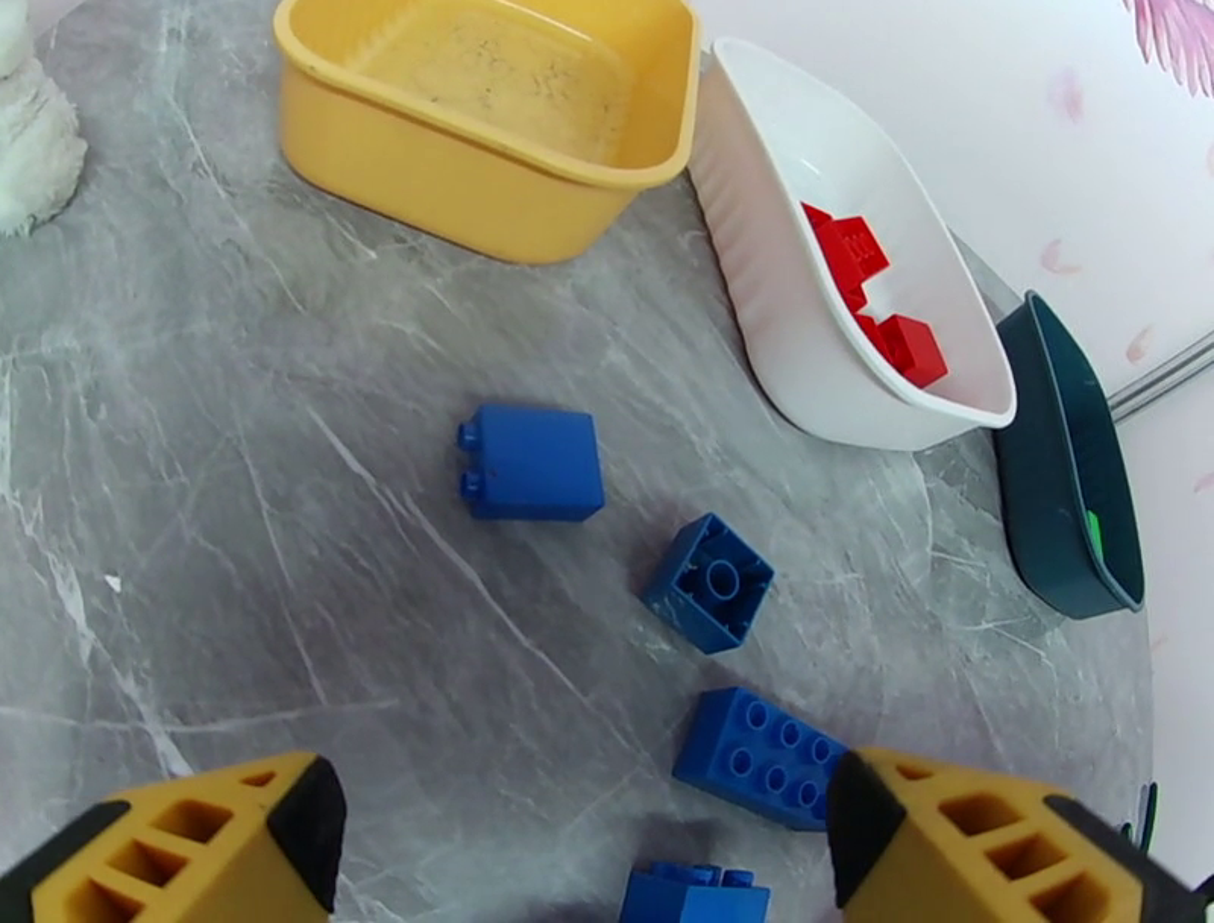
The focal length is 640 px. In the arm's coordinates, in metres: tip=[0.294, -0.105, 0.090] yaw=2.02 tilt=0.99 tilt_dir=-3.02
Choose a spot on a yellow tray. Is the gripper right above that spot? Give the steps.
Yellow tray: pixel (456, 190)
Going straight down, the gripper lands at: (457, 767)
Offset right in the image ≈ -0.027 m
Offset up in the image ≈ 0.172 m
Image right, in the arm's axes = (cos(yaw), sin(yaw)) = (cos(2.02), sin(2.02)) = (-0.434, 0.901)
Image up, in the arm's axes = (-sin(yaw), cos(yaw)) = (-0.901, -0.434)
Move = offset right × image right + offset up × image up = -0.027 × (-0.434, 0.901) + 0.172 × (-0.901, -0.434) = (-0.143, -0.099) m
New position = tip + move = (0.294, -0.105) + (-0.143, -0.099) = (0.151, -0.204) m
Distance to move = √((-0.143)² + (-0.099)²) = 0.174 m
Lined up (within 0.02 m)? 0.174 ≥ 0.02, so no
